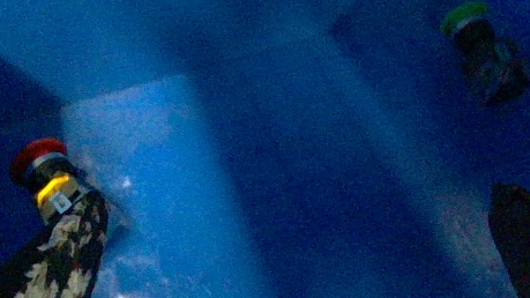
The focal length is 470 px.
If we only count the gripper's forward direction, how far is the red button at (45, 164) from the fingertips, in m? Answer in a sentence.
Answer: Only counting the approach direction, the red button at (45, 164) is forward of the fingertip plane by 0.140 m.
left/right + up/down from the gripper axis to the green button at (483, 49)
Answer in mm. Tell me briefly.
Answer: It's 154 mm to the right and 70 mm down.
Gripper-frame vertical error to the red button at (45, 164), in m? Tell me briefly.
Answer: Go 0.101 m down.
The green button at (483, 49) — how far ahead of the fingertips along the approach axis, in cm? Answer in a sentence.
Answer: Along the tool axis, the green button at (483, 49) sits beyond the tool tip by 23.3 cm.
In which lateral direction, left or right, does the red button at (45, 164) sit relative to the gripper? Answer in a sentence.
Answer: Relative to the end effector, the red button at (45, 164) falls on the left.
